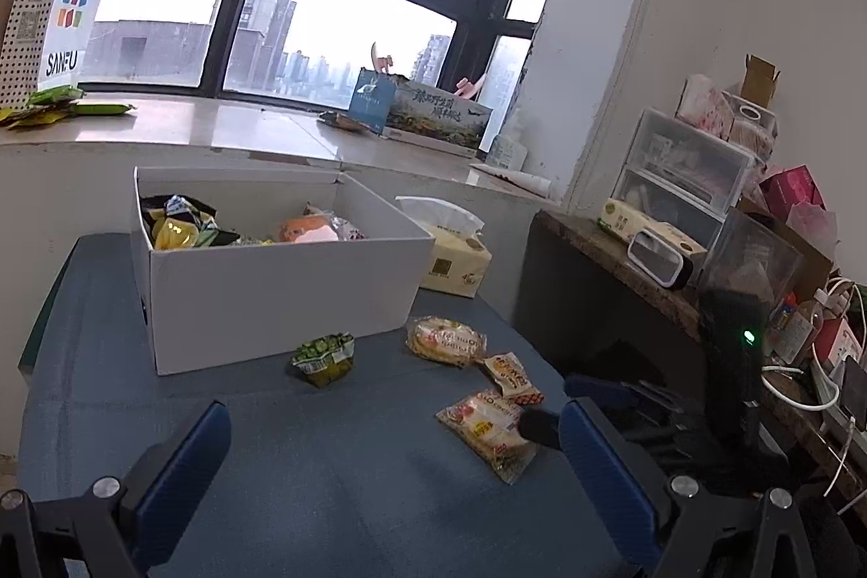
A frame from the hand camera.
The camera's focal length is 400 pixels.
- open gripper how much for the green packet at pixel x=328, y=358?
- 5.4 cm
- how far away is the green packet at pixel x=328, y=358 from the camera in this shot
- 34.3 cm
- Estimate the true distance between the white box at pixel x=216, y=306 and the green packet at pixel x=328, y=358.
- 10.7 cm
